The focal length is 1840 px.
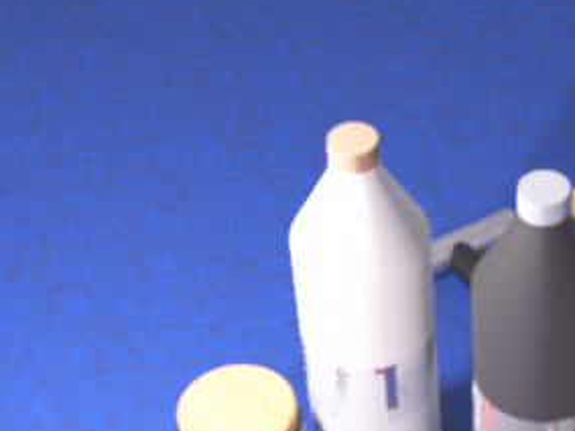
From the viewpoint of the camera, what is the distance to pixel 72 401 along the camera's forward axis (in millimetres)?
1392

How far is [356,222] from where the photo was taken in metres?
1.116

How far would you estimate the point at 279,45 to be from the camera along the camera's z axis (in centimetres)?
169.1

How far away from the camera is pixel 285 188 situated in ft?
5.076

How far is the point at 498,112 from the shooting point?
159.5 centimetres
